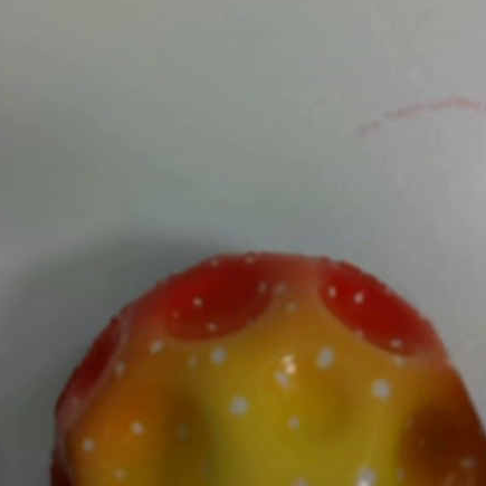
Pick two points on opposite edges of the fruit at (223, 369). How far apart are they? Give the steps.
Actual span ≈ 5.4 cm
Endpoints: (75, 369), (454, 369)
Span in the image = 454 − 75 = 379 px
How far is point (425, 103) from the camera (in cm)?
13.7
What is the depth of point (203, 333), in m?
0.088
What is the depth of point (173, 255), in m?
0.136
